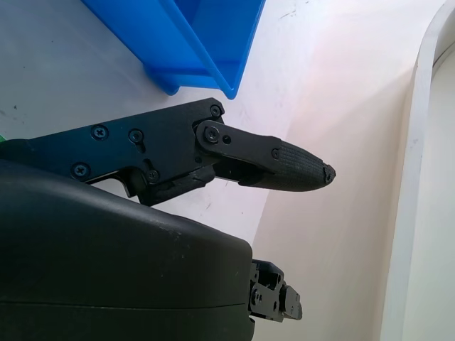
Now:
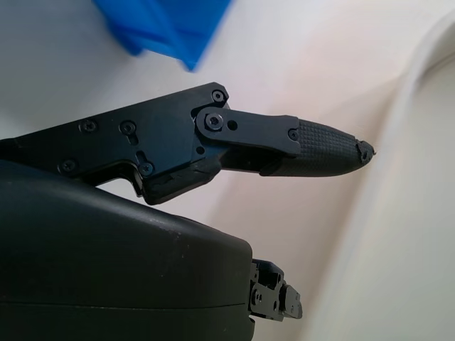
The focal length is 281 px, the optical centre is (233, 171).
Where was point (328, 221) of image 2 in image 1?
[373, 227]
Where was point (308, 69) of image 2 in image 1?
[320, 79]
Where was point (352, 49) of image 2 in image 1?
[359, 52]
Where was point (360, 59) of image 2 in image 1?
[369, 60]
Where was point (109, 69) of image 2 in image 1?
[145, 107]
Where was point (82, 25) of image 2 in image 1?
[117, 68]
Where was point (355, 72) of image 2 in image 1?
[367, 73]
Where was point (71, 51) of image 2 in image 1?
[110, 94]
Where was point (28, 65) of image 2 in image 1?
[74, 113]
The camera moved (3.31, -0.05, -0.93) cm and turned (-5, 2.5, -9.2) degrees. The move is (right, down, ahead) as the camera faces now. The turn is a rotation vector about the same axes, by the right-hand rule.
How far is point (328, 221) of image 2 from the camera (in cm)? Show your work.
Same point in image 1: (373, 227)
Lens distortion: small
Corrected for the turn = (373, 227) rotated by (5, -2.5, 9.2) degrees = (348, 221)
Shift in x = 348 - 328 = 20 px
Pixels from centre = 348 - 233 = 115 px
Depth = (focal length * move right - pixels from centre * move ahead) / shift = (281 * 3.31 - 115 * (-0.93)) / 20 = (930.11 - (-106.95)) / 20 = 1037.06 / 20 = 51.9 cm
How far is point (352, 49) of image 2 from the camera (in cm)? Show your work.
Same point in image 1: (359, 52)
Lens distortion: small
Corrected for the turn = (359, 52) rotated by (5, -2.5, 9.2) degrees = (369, 46)
Shift in x = 369 - 352 = 17 px
Pixels from centre = 369 - 233 = 136 px
Depth = (focal length * move right - pixels from centre * move ahead) / shift = (281 * 3.31 - 136 * (-0.93)) / 17 = (930.11 - (-126.48)) / 17 = 1056.59 / 17 = 62.2 cm
